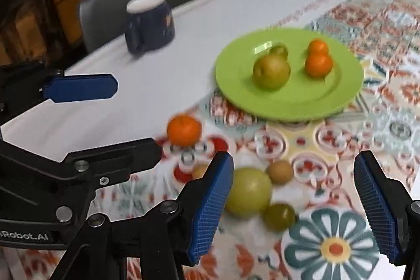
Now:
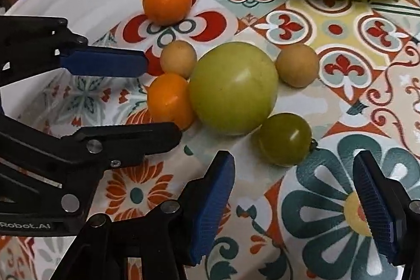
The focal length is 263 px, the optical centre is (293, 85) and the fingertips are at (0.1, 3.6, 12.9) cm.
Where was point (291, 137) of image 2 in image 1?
[283, 213]
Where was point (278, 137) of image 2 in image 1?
[276, 214]
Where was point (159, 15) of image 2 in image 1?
[180, 141]
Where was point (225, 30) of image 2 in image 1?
[228, 150]
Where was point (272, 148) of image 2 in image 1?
[273, 221]
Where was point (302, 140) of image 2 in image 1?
[290, 215]
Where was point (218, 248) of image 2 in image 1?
out of view
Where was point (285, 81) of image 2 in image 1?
[274, 181]
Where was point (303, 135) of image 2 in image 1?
[290, 212]
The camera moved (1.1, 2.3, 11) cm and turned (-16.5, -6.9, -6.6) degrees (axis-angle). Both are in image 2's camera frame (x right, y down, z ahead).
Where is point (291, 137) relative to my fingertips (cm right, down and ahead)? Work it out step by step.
Same point in image 1: (283, 213)
Lens distortion: too large to triangulate
Estimated depth ~ 12.7 cm
Right of the camera = (x - centre x) * depth / focal length = (291 - 293) * 12.7 / 263 = -0.1 cm
Down from the camera = (y - centre y) * depth / focal length = (137 - 85) * 12.7 / 263 = 2.5 cm
From the fingertips = (right, down, depth) - fingertips = (-0.1, 2.5, 12.7) - (0.1, 3.6, 12.9) = (-0.2, -1.1, -0.2) cm
If I closed now, would that point be between the fingertips? maybe
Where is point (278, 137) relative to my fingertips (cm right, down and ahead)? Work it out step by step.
Same point in image 1: (276, 214)
Lens distortion: too large to triangulate
Estimated depth ~ 12.8 cm
Right of the camera = (x - centre x) * depth / focal length = (278 - 293) * 12.8 / 263 = -0.7 cm
Down from the camera = (y - centre y) * depth / focal length = (137 - 85) * 12.8 / 263 = 2.5 cm
From the fingertips = (right, down, depth) - fingertips = (-0.7, 2.5, 12.8) - (0.1, 3.6, 12.9) = (-0.8, -1.1, -0.1) cm
If I closed now, would that point be between the fingertips? maybe
